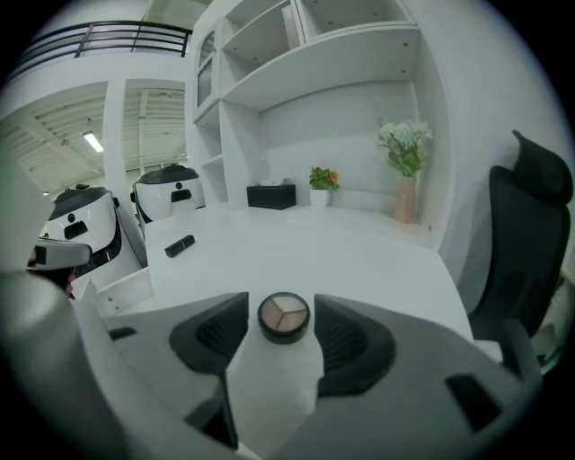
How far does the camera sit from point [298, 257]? 23 cm
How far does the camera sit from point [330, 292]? 15 cm
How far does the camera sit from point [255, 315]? 13 cm
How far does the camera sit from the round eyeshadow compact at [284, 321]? 11 cm
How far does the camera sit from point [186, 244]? 27 cm
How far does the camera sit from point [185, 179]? 90 cm
